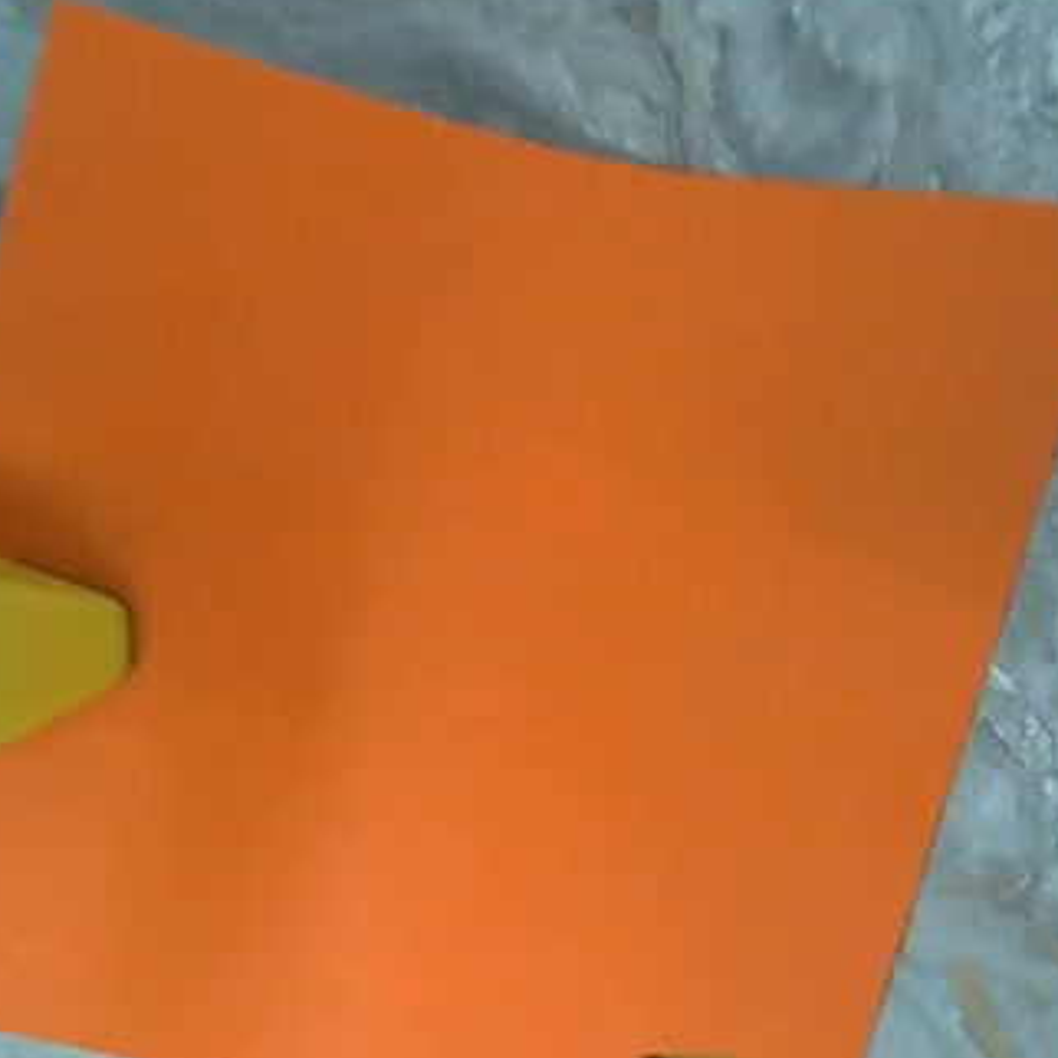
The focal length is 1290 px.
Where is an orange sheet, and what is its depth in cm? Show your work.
Position in the image: (556, 514)
Opposite edges: (16, 558), (950, 778)
Span in the image = √((950 − 16)² + (778 − 558)²) = 960 px
Physical span ≈ 16.4 cm
Distance from the camera = focal length × physical span / span in the image = 1290 × 16.4 / 960 = 22.0 cm
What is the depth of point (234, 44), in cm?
30.0
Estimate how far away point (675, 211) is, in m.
0.228
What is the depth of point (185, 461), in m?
0.235
